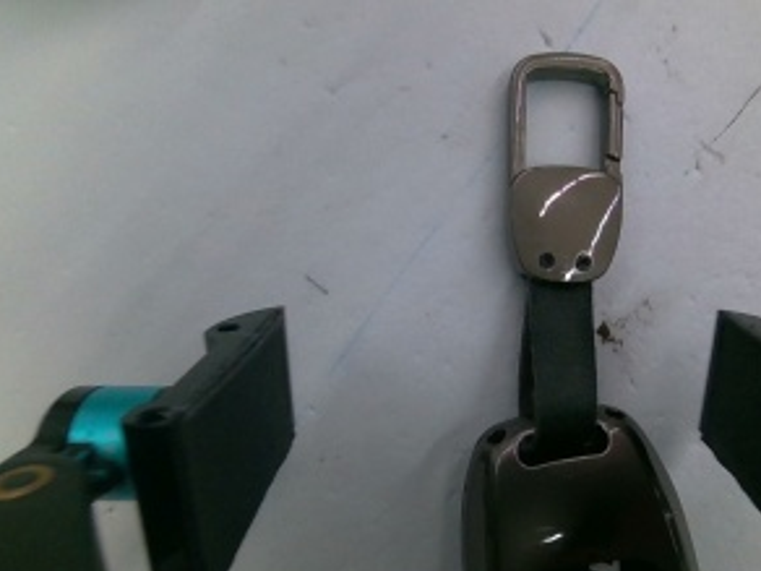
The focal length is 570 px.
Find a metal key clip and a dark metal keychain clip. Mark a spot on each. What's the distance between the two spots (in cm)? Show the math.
Metal key clip: at (566, 196), depth: about 10.1 cm
Dark metal keychain clip: at (579, 556), depth: about 9.3 cm
Gap across the image: about 6.1 cm
Depth gap = 10.1 - 9.3 = 0.8 cm
Total distance = sqrt(gap across the image^2 + depth gap^2) = sqrt(6.1^2 + 0.8^2) = 6.2 cm
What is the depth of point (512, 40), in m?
0.108
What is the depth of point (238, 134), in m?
0.107
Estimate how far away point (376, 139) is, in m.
0.108
